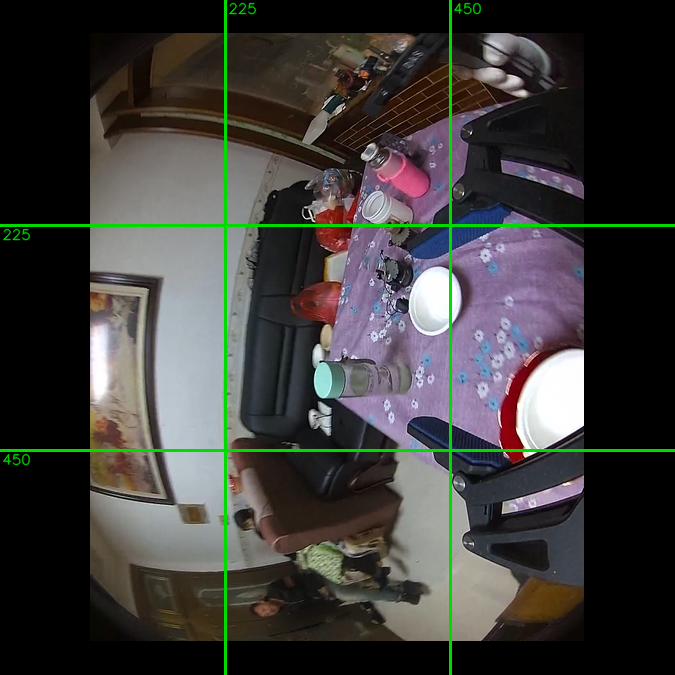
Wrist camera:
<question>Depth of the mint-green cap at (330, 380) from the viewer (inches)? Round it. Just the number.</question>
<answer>15</answer>
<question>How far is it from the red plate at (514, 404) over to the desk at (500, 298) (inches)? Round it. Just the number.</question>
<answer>7</answer>
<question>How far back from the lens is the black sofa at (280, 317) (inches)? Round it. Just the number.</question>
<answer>57</answer>
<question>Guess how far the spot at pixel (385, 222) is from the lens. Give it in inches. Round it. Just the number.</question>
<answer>19</answer>
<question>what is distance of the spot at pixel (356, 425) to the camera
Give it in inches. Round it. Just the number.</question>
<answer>46</answer>
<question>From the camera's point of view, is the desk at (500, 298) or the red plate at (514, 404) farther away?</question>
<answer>desk</answer>
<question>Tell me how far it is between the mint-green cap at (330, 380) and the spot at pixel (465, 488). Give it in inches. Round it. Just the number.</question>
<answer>13</answer>
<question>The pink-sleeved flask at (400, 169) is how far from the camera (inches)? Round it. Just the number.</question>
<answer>17</answer>
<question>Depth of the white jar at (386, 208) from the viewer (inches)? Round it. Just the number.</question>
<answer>19</answer>
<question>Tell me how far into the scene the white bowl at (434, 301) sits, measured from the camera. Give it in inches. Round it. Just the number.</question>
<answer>18</answer>
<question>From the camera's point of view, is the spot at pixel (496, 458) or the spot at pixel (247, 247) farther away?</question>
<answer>spot at pixel (247, 247)</answer>
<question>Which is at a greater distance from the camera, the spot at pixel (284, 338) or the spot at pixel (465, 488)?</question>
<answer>spot at pixel (284, 338)</answer>
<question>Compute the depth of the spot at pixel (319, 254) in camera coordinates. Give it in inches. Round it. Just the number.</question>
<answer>57</answer>
